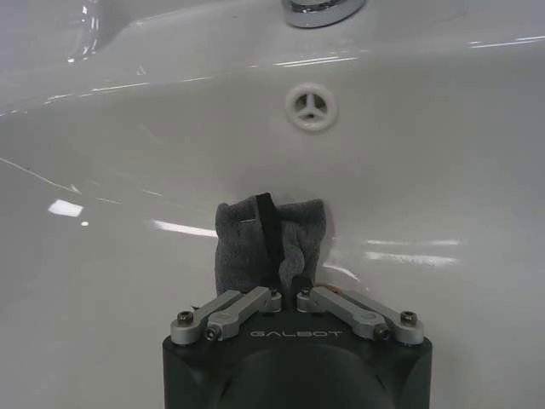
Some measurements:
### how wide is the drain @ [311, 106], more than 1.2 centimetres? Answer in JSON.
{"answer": true}

